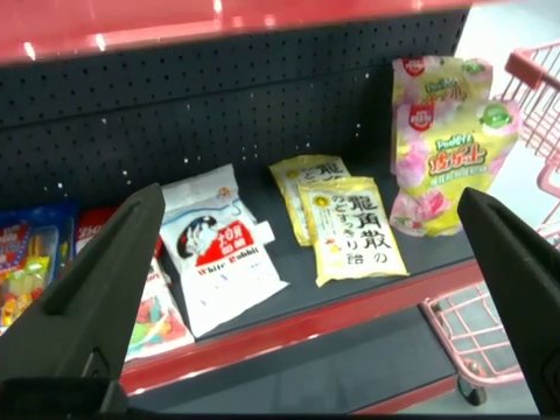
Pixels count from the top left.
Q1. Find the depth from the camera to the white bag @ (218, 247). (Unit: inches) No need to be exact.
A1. 21 inches

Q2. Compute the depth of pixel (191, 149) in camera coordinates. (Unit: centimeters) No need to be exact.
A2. 61 centimeters

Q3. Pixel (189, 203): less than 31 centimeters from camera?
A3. nope

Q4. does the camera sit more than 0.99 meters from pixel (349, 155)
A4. nope

